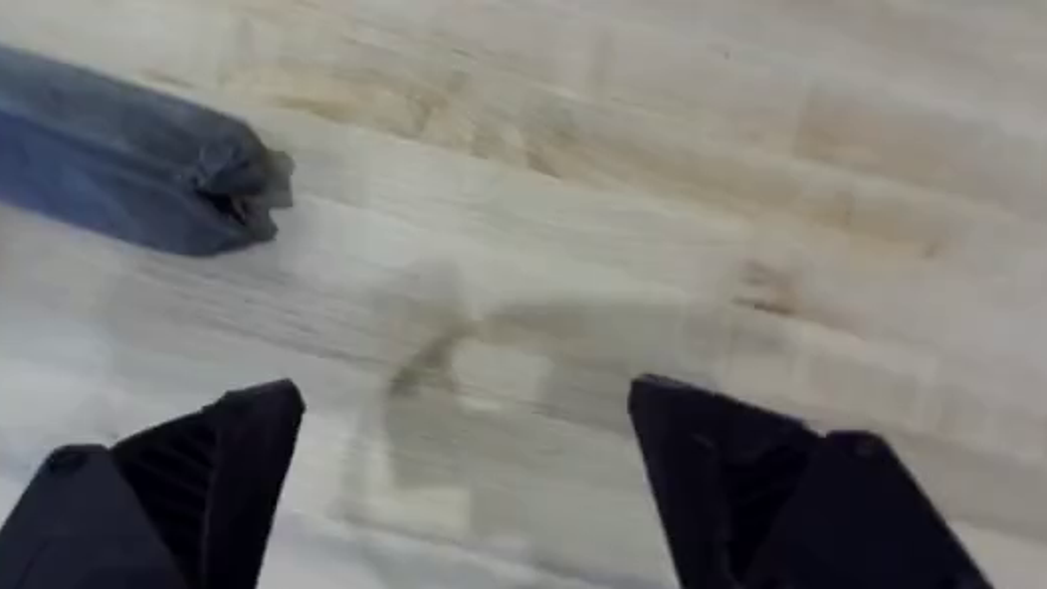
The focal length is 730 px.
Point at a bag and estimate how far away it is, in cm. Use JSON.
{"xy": [56, 138], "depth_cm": 33.7}
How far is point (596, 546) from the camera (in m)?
0.426
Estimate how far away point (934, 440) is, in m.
0.428
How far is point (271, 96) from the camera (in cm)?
42.5
